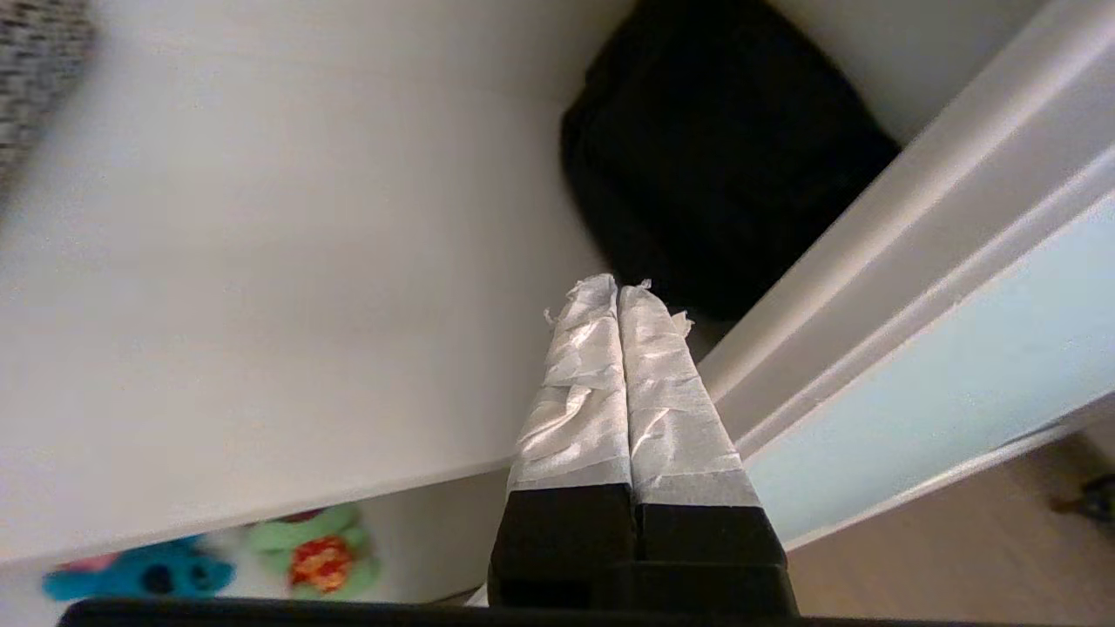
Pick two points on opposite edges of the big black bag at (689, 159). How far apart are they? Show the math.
Physical size ≈ 28.3 cm
Edges: (599, 253), (807, 37)
Size in pixels = sqrt((807 - 599)^2 + (253 - 37)^2) = 300 px
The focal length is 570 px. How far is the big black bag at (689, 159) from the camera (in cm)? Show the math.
Distance from the camera = focal length * physical size / size in pixels = 570 * 28.3 / 300 = 53.8 cm
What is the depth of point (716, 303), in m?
0.539
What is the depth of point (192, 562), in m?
0.664
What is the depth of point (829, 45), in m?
0.529
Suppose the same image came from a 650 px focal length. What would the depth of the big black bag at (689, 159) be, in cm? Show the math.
Distance from the camera = focal length * physical size / size in pixels = 650 * 28.3 / 300 = 61.3 cm
